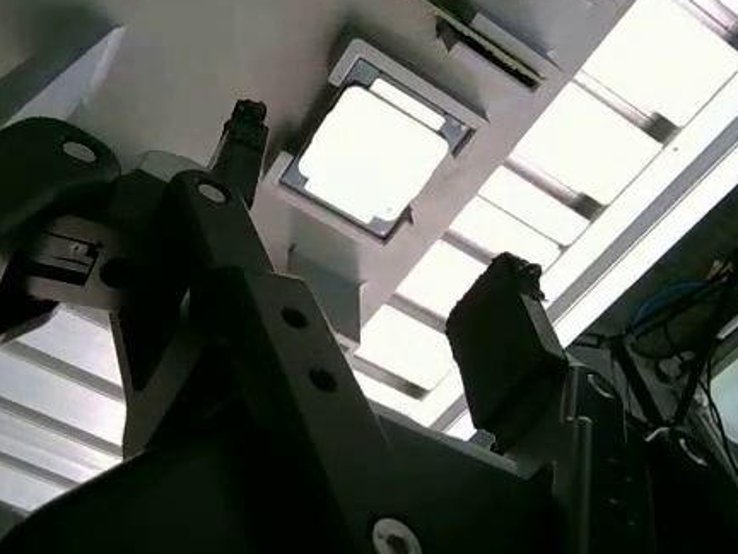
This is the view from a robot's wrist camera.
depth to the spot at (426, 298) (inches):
11.9
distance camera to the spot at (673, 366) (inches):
56.0
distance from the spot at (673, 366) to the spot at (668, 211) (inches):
49.7
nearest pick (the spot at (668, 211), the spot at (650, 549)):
spot at (650, 549)
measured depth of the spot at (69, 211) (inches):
3.7
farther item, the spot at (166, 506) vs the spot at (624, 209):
spot at (624, 209)
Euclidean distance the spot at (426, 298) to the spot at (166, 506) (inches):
9.6
